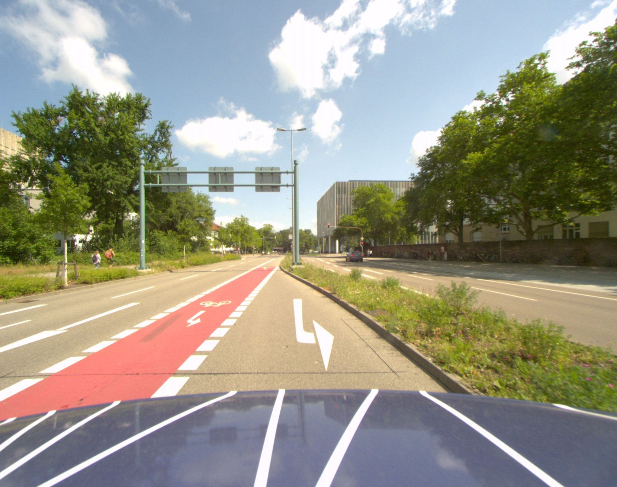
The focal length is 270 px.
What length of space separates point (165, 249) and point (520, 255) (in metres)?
38.3

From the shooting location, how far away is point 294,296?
369 inches

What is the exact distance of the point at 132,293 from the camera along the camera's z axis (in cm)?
1079

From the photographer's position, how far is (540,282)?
15.7m

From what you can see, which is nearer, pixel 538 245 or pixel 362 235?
pixel 538 245

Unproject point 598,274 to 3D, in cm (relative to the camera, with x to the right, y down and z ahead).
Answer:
(1627, 181, 1734)

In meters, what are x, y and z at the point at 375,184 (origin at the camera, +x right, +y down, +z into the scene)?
(13.86, -12.47, 60.98)

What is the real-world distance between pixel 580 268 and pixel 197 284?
25.8 meters

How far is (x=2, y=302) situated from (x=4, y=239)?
1379 cm

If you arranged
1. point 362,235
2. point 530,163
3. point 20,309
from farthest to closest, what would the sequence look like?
1. point 362,235
2. point 530,163
3. point 20,309

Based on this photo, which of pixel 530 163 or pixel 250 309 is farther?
pixel 530 163

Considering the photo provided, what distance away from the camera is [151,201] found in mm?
28756

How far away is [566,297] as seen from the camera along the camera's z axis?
34.8ft

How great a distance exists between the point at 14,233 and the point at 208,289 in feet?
55.1

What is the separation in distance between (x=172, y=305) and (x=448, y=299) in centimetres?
759

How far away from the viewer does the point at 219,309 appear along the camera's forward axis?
767 centimetres

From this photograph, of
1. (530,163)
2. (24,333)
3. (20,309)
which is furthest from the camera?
(530,163)

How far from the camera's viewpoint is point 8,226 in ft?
55.5

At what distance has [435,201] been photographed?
30.4 m

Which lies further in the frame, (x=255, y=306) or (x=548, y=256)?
(x=548, y=256)

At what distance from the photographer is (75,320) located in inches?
256

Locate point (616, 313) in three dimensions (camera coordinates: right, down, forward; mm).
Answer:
(7890, 1828, 7908)

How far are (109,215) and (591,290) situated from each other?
35702 millimetres
